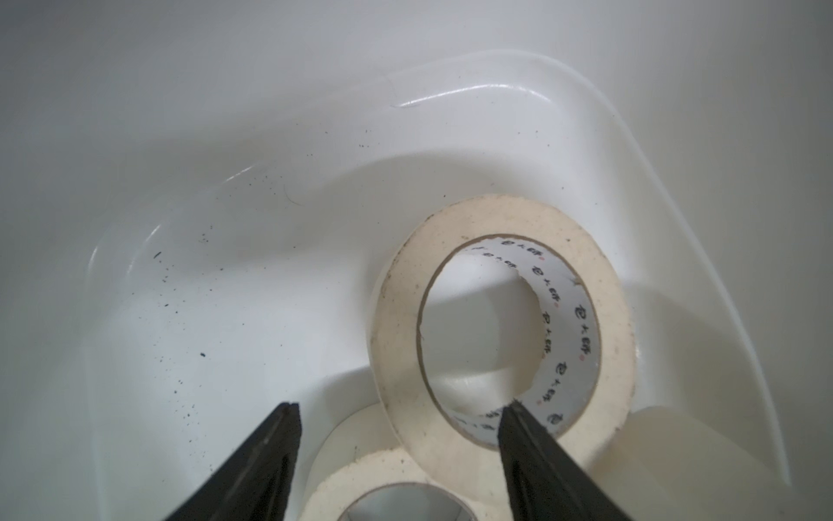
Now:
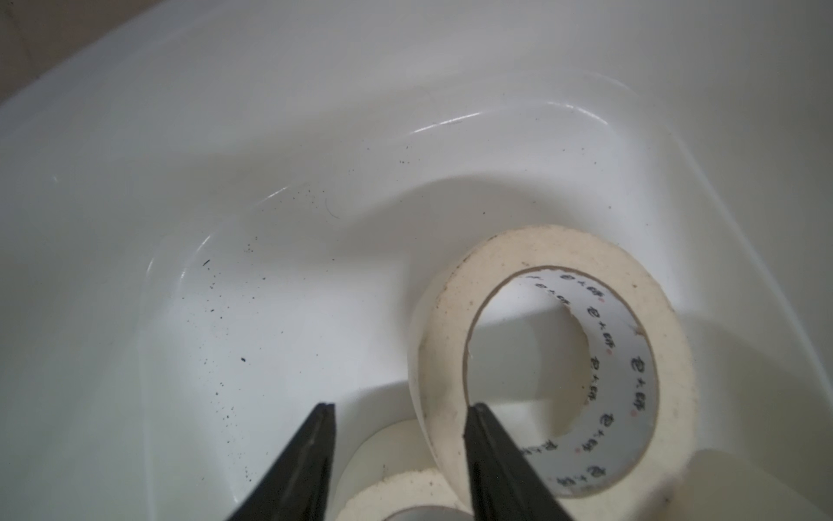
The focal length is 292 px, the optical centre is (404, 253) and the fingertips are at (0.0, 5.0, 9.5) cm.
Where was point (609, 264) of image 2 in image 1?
[543, 223]
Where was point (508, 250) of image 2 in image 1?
[447, 227]
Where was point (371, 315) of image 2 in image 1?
[333, 302]
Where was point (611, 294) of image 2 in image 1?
[549, 251]
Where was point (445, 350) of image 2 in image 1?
[397, 337]
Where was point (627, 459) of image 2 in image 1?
[579, 401]
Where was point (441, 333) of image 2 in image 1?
[391, 322]
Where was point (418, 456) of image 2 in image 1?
[388, 436]
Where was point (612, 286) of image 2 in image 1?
[548, 244]
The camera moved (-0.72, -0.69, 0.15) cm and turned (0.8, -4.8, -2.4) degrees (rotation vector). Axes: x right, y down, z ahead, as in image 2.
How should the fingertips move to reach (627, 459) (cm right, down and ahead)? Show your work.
Match in image 1: (579, 401)
Lens distortion: small, but non-square pixels can throw off triangulation
Estimated depth ≈ 11.1 cm
Right of the camera ≈ 8.5 cm
Down from the camera ≈ 7.4 cm
From the fingertips = (right, down, depth) − fingertips = (8.5, 7.4, 11.1) − (0.0, 5.0, 9.5) = (8.5, 2.4, 1.6) cm
Would the fingertips close on that exact spot? no
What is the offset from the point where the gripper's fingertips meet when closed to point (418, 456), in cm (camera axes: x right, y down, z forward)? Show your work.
Match in image 1: (388, 436)
Lens distortion: small
With the camera's turn undone = (388, 436) rotated by (-0.8, 4.8, 2.4) degrees = (405, 441)
Disparity in y = 441 − 456 = -15 px
Pixels from centre = 441 − 253 = 188 px
Depth = (focal length × move down − pixels from centre × move ahead) ÷ disparity = (292 × (-0.69) − 188 × 0.15) ÷ (-15) = (-201.48 − 28.2) ÷ (-15) = -229.68 ÷ (-15) = 15.3 cm
Right of the camera ≈ 0.7 cm
Down from the camera ≈ 10.0 cm
From the fingertips = (right, down, depth) − fingertips = (0.7, 10.0, 15.3) − (0.0, 5.0, 9.5) = (0.7, 5.0, 5.8) cm
Would the fingertips close on that exact spot? no
